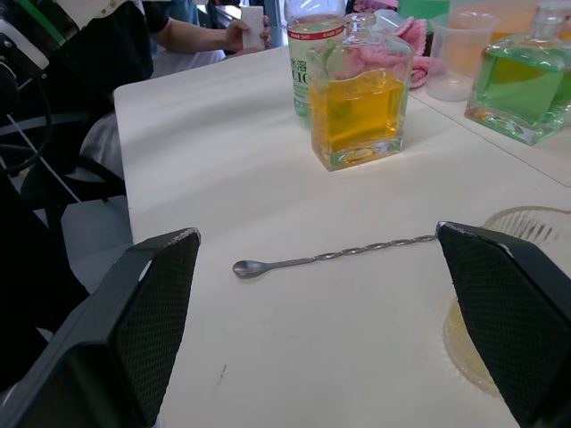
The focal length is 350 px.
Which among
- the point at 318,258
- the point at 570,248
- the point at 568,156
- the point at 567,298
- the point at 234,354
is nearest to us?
the point at 567,298

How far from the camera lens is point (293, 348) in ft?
0.774

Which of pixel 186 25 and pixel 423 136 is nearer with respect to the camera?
pixel 423 136

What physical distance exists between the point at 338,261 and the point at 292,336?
0.074 m

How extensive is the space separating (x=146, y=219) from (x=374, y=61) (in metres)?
0.266

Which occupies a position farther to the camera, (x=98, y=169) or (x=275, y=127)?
(x=98, y=169)

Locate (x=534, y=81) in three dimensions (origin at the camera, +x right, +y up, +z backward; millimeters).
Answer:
(252, 132, -348)

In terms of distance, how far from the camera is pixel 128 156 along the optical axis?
433 millimetres

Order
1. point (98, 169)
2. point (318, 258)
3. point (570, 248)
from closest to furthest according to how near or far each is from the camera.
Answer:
point (570, 248) → point (318, 258) → point (98, 169)

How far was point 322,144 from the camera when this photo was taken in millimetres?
370

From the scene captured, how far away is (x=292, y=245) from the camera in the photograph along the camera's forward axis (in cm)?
30.2

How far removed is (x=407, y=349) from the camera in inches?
9.05

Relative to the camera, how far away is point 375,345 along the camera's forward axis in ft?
0.766

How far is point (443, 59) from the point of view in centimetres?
43.9

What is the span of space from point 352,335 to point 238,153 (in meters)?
0.256

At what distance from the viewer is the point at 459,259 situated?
9.3 cm

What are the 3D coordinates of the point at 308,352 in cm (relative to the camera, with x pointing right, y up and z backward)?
(1.5, -9.5, -23.3)

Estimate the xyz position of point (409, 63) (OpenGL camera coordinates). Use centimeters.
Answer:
(11.7, 14.1, -33.0)

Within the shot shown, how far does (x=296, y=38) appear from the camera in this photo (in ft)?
1.228

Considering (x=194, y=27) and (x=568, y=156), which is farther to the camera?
(x=194, y=27)

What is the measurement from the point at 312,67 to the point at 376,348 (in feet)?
0.834

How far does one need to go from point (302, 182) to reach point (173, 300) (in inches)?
11.66

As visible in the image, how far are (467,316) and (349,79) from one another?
10.98 inches
